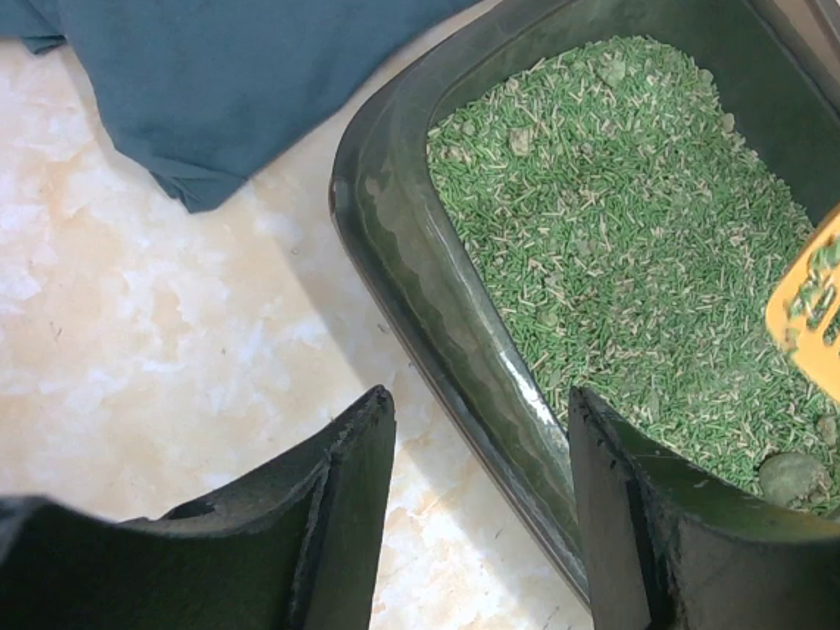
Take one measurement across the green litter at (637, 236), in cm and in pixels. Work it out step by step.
Physical span ≈ 25.3 cm
Edges: (541, 60), (760, 462)
Span in pixels = √((760 − 541)² + (462 − 60)²) = 458 px
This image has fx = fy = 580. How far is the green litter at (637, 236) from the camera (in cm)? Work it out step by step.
Distance = focal length × physical span ÷ span in pixels = 580 × 25.3 ÷ 458 = 32.0 cm
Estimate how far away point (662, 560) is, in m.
0.073
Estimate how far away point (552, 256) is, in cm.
29.6
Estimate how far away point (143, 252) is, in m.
0.293
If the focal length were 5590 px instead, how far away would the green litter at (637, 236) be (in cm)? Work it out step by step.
Distance = focal length × physical span ÷ span in pixels = 5590 × 25.3 ÷ 458 = 308.8 cm
